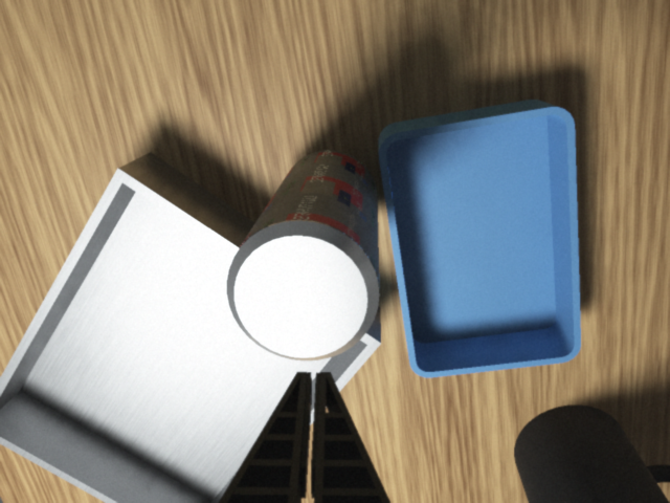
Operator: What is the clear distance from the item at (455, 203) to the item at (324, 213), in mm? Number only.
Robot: 4
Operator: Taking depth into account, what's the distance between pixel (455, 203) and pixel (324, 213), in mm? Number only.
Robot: 134
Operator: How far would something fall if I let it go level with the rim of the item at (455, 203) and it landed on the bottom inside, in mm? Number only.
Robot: 32
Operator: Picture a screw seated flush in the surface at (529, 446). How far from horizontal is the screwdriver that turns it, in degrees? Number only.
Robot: 0
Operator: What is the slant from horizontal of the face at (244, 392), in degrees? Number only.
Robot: 0
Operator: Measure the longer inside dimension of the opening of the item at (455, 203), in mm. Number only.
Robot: 129
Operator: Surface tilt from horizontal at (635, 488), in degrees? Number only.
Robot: 90
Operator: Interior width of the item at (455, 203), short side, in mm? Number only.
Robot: 84
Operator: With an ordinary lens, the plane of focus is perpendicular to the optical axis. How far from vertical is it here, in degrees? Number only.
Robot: 69
